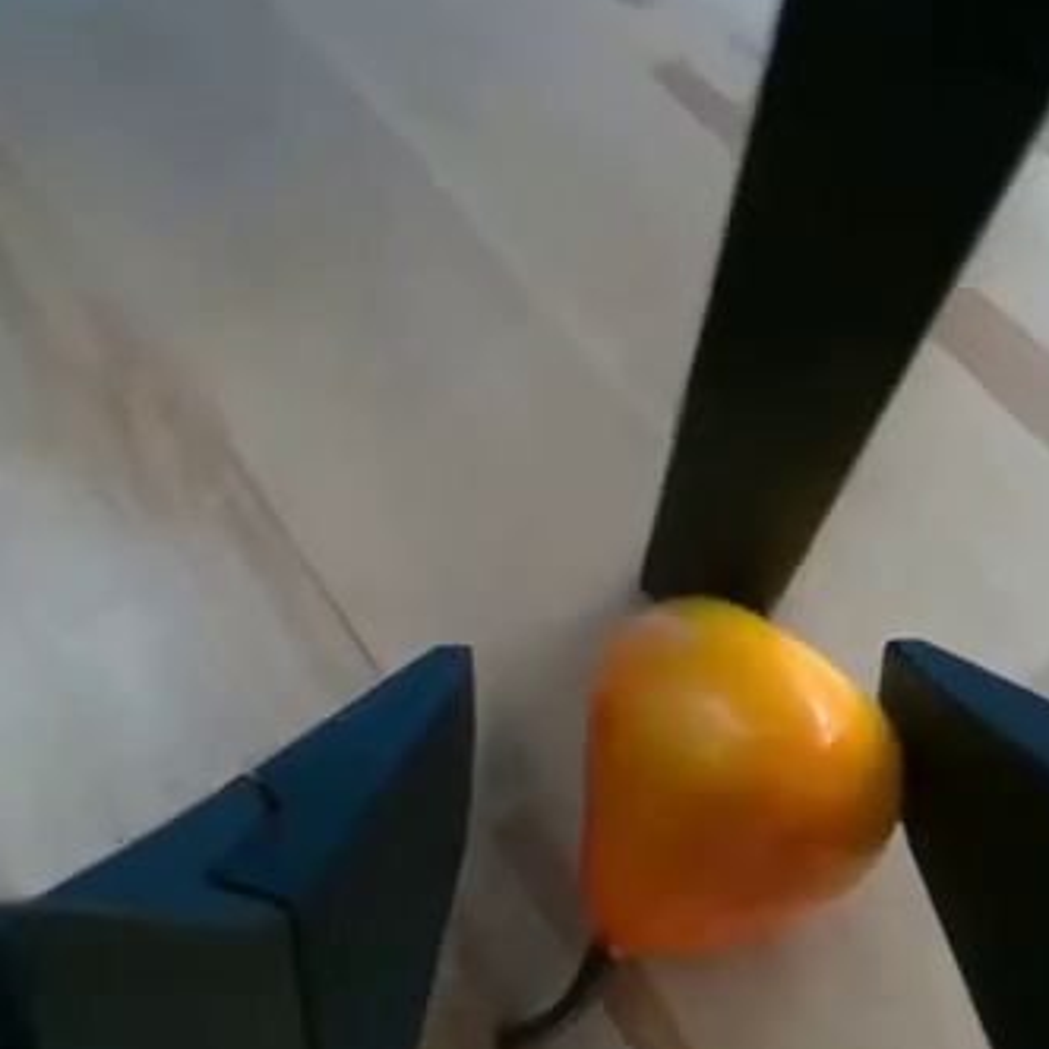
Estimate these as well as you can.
**need width of the orange fruit
A rough figure will do. Say it as you would aloud.**
three centimetres

**What's the depth of the orange fruit in this frame? A rough figure will do. Say it as you would aloud.**
nine centimetres

